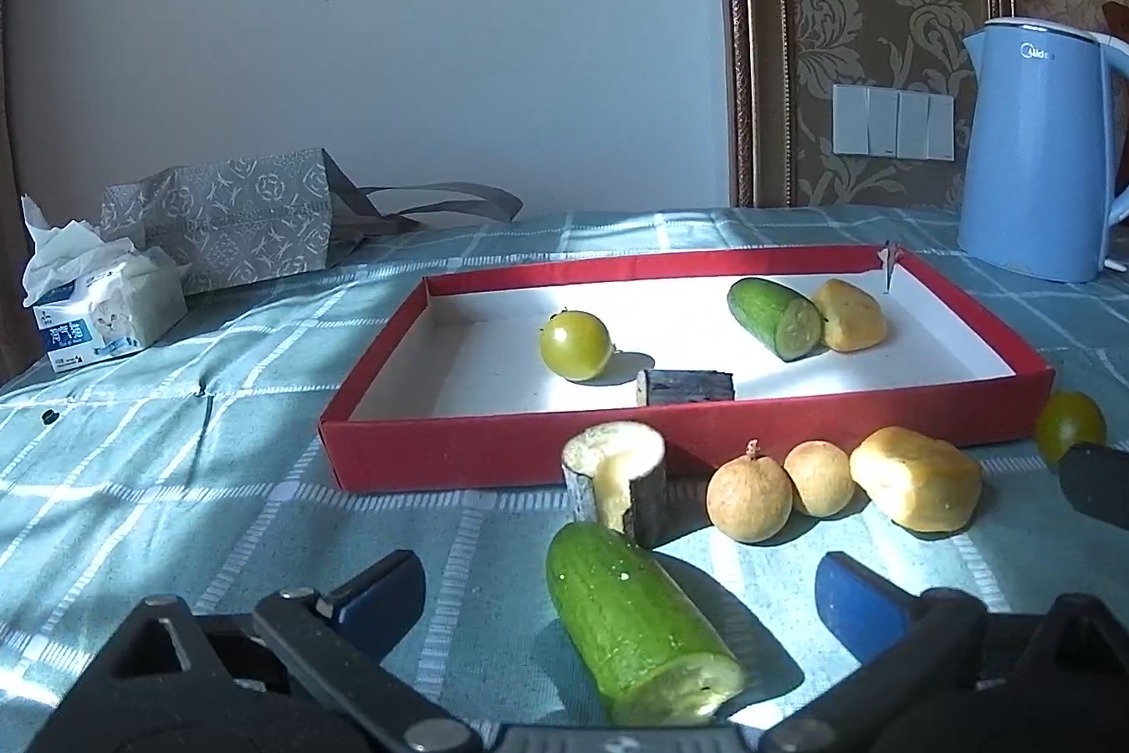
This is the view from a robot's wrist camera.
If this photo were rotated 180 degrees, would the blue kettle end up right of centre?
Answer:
No.
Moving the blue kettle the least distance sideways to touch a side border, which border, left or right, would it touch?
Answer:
Right.
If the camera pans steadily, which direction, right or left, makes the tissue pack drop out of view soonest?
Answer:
Right.
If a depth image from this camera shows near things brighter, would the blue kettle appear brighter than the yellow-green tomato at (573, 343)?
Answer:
No.
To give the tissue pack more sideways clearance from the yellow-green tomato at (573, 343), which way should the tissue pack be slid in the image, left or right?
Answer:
Left.
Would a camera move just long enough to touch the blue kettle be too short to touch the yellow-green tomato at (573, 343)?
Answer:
No.
